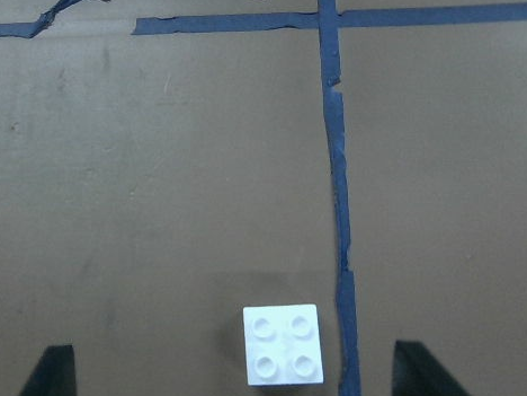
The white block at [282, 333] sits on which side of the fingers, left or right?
right
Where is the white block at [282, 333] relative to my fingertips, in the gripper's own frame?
right by 2.6 centimetres / down by 2.0 centimetres / forward by 6.2 centimetres
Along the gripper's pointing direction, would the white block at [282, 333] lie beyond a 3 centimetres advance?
yes
